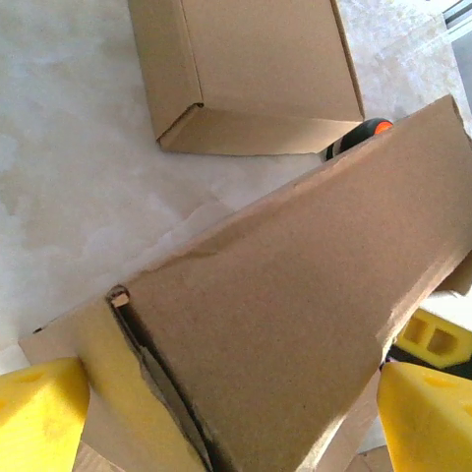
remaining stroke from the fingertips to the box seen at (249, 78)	175 mm
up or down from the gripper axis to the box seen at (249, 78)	up
